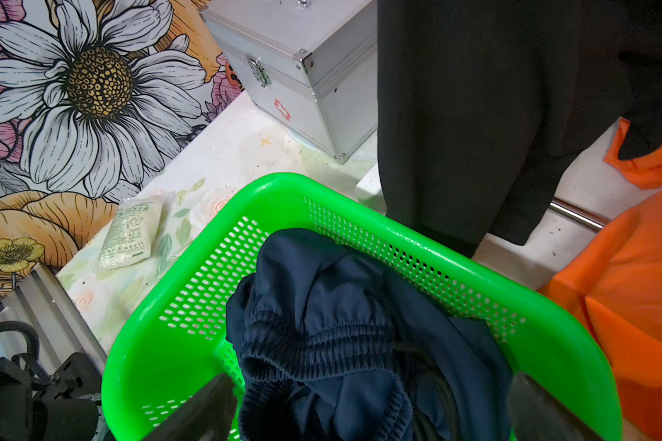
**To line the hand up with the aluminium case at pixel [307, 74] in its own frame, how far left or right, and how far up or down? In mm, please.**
74 millimeters left; 90 millimeters up.

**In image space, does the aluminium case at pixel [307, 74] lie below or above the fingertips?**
Above.

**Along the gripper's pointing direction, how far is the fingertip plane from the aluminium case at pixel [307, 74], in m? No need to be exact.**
0.29 meters.

